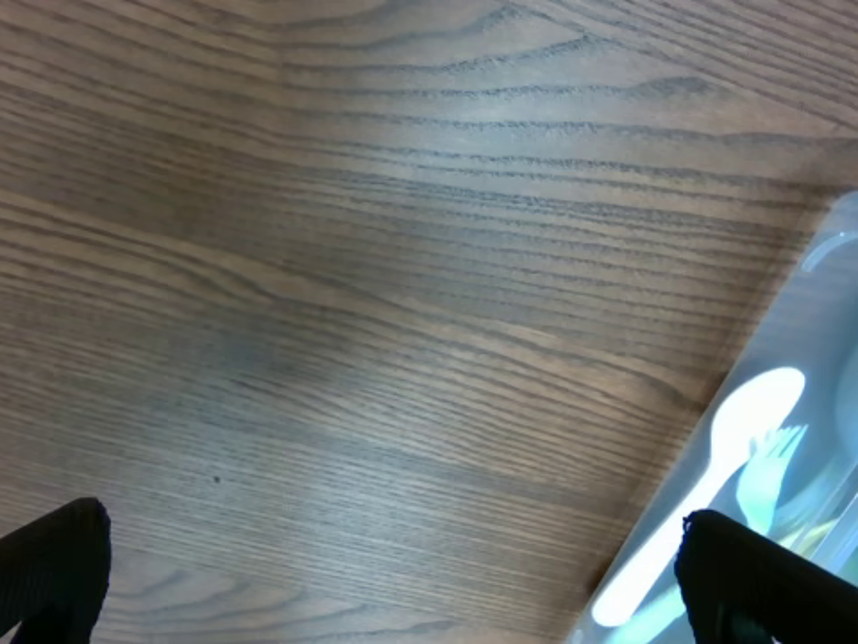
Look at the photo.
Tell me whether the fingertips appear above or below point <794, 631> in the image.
above
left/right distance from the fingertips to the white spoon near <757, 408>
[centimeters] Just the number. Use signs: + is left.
-16.7
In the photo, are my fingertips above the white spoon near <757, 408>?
no
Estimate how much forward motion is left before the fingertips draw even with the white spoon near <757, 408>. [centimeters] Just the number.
15.3
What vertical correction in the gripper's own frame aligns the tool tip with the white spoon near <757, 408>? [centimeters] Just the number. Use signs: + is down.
8.1
